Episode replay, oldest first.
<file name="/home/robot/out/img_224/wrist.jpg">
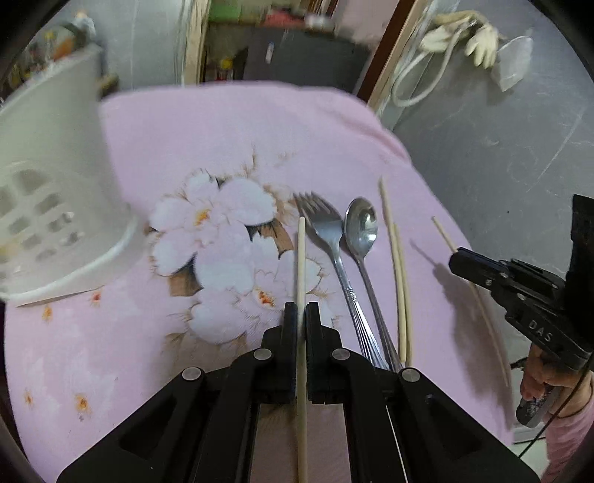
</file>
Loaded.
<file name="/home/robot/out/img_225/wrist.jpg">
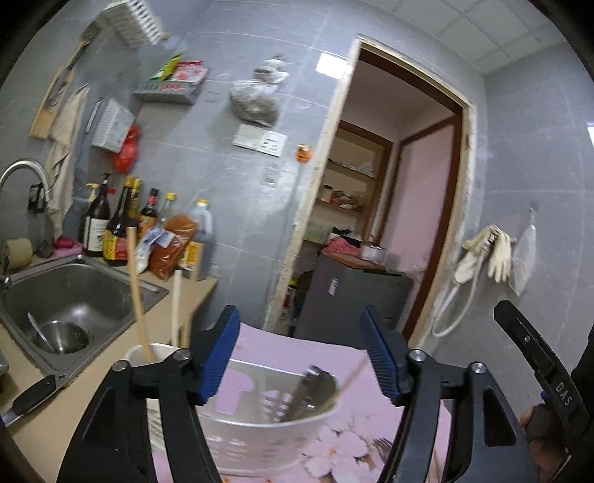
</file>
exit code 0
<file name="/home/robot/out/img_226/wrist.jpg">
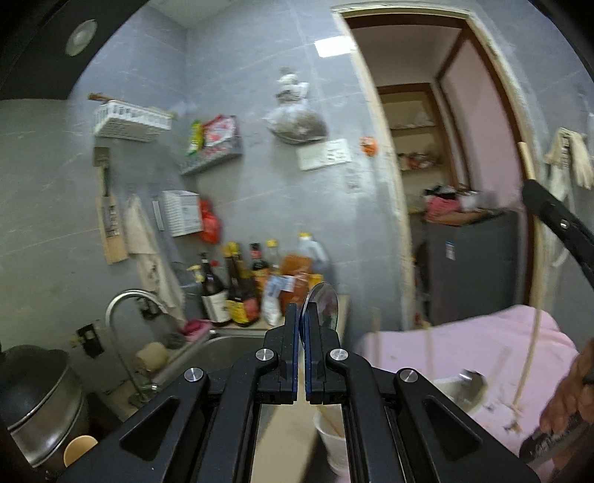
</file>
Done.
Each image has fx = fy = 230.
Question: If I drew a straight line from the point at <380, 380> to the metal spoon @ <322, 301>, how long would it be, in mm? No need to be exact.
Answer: My estimate is 69 mm.

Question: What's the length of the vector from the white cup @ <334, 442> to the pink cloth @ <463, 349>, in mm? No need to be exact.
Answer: Around 341 mm.

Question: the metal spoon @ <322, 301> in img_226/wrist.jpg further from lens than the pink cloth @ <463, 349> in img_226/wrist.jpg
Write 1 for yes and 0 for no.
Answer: 0

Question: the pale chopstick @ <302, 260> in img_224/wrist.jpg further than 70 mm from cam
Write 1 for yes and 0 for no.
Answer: 1

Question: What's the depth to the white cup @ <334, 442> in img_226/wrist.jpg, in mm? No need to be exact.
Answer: I'd estimate 161 mm.

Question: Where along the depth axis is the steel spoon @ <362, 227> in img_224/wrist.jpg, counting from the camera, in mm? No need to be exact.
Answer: I'd estimate 174 mm.

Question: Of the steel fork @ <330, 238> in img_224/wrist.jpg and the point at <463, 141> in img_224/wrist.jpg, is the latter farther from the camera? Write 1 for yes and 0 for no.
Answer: 1

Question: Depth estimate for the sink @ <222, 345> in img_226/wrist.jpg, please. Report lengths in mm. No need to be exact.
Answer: Approximately 647 mm.

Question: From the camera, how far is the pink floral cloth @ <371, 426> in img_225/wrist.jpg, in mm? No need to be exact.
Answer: About 263 mm.

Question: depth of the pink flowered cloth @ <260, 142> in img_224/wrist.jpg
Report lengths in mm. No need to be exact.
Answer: That's 229 mm.

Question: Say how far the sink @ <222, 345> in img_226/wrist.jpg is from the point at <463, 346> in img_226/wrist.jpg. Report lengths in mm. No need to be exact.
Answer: Around 658 mm, point to point.

